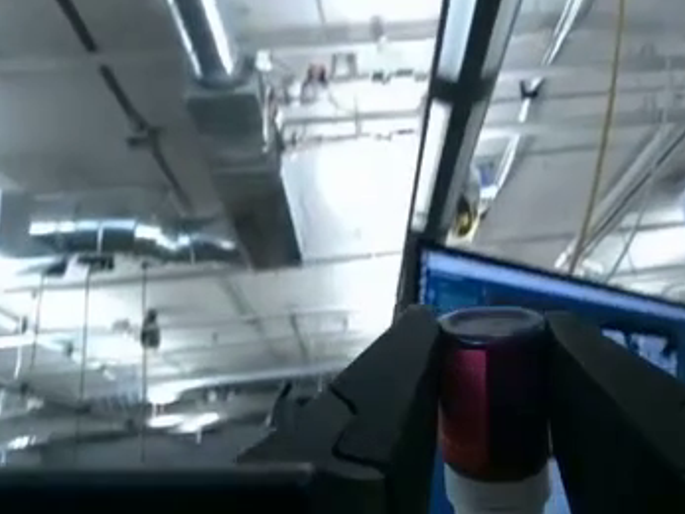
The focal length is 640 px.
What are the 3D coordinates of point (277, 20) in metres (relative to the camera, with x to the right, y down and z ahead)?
(-0.262, -0.973, 2.646)

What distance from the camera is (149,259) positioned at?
4049mm

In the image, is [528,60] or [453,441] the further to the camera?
[528,60]

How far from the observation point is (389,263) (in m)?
4.666

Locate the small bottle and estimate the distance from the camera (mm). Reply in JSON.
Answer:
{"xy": [494, 435], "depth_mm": 97}

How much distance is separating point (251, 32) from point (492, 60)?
1.202 metres

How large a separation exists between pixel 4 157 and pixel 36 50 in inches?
32.13

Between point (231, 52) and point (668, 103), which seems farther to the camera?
point (668, 103)

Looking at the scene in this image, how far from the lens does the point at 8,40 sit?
8.738 ft

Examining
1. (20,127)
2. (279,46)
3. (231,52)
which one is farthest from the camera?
(20,127)

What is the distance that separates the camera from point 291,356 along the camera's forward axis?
19.607 feet

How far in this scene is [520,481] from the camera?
9.9 cm

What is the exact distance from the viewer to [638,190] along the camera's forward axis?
13.145 ft

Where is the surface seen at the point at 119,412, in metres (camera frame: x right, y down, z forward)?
(-1.844, 1.295, 5.751)

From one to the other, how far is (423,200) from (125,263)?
7.479ft

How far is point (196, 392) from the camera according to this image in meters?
5.792

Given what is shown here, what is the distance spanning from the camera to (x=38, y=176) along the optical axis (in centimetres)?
352.7
